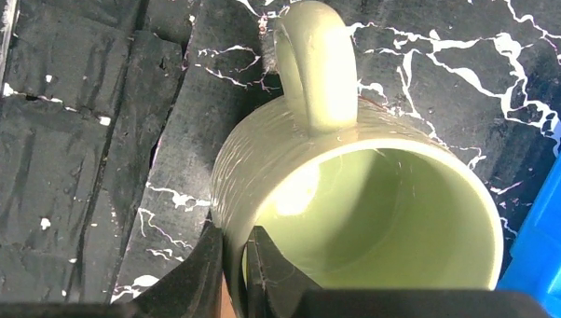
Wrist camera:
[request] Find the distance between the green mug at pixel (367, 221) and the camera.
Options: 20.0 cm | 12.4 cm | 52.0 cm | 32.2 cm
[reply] 20.0 cm
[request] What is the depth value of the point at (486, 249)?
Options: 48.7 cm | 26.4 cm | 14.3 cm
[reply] 14.3 cm
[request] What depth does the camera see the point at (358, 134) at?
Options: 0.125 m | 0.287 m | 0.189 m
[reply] 0.125 m
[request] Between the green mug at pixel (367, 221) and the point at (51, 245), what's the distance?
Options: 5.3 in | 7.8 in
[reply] 7.8 in
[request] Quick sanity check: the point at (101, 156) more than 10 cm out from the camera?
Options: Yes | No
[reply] Yes
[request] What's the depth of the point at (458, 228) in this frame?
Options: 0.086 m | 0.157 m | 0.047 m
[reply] 0.157 m
